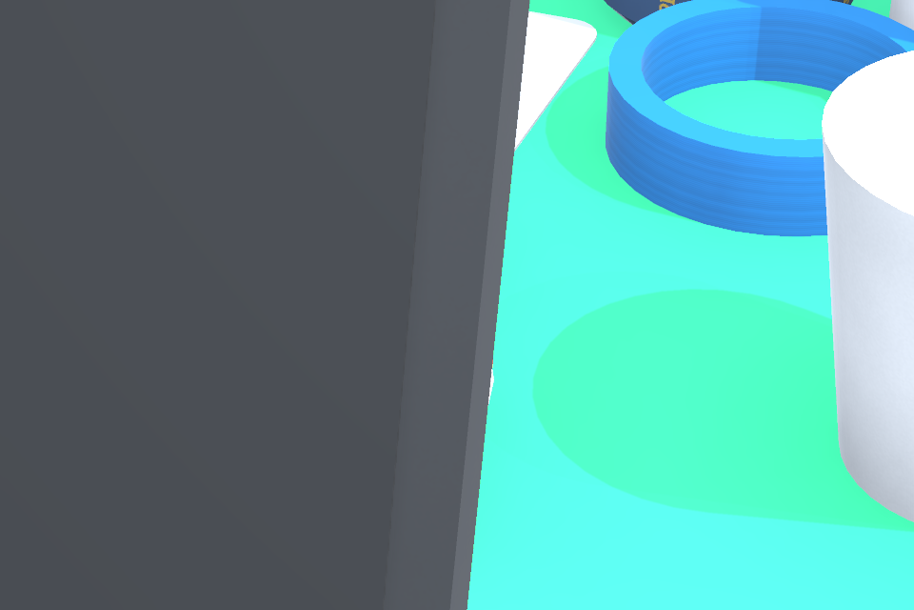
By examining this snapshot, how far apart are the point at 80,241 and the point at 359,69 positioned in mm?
47

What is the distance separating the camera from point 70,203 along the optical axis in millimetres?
253

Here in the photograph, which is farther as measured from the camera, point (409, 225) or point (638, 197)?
point (638, 197)

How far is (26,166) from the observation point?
253 mm

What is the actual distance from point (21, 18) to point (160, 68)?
2.0 cm

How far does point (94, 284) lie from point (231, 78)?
35 millimetres

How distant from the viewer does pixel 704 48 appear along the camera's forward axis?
0.570 m

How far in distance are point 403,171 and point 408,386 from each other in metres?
0.028

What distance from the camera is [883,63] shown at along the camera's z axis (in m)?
0.417

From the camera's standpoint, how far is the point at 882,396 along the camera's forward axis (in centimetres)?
40.4

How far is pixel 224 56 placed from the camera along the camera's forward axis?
0.239m

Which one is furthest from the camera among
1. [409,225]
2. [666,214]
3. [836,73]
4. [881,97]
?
[836,73]

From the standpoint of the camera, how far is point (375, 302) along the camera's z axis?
24.3 cm

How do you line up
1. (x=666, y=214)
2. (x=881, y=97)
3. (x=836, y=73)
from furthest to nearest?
(x=836, y=73), (x=666, y=214), (x=881, y=97)

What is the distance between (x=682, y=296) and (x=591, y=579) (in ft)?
0.347

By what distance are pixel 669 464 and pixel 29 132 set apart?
21.8 cm

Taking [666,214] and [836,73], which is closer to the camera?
[666,214]

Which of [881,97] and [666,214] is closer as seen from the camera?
[881,97]

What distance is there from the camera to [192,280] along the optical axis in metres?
0.250

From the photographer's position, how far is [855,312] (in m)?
0.399

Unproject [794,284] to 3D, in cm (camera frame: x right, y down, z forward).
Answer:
(8.5, -0.5, 49.3)

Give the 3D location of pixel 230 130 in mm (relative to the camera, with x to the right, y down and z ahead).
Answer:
(-28, -22, 242)

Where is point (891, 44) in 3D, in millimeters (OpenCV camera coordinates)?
(122, -73, 550)
